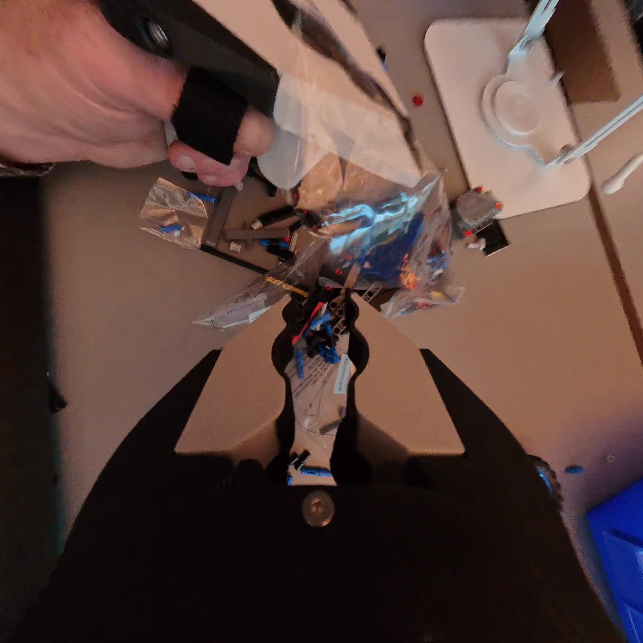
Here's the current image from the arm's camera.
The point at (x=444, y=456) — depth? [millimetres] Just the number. 62
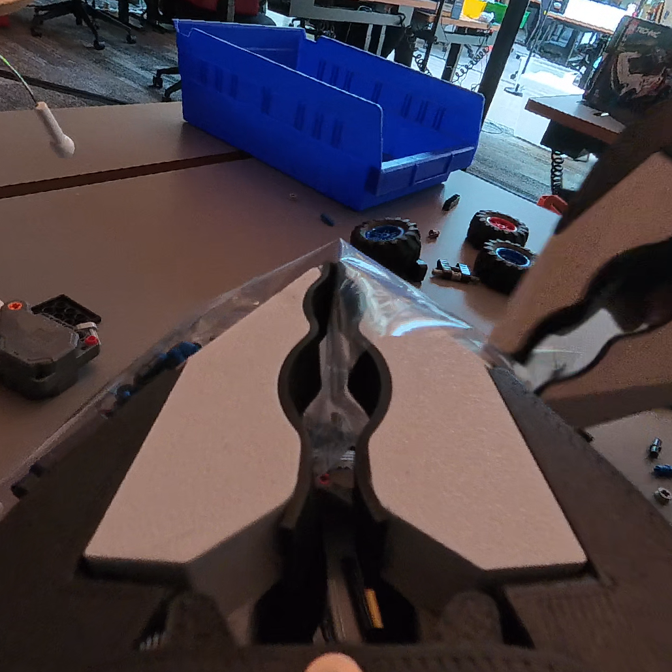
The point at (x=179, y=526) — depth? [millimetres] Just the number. 69
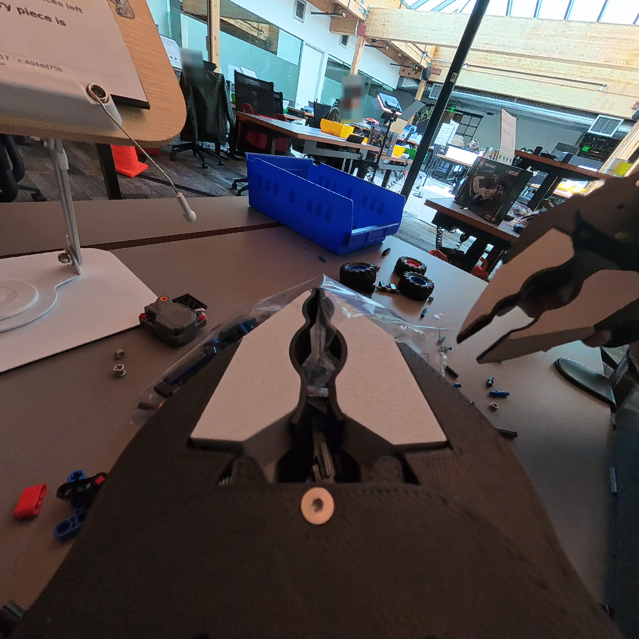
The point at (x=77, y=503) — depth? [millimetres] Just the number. 146
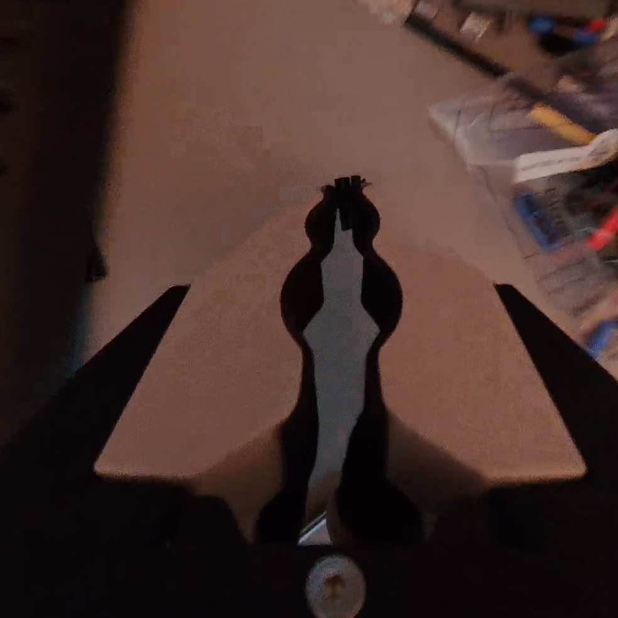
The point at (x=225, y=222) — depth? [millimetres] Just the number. 190
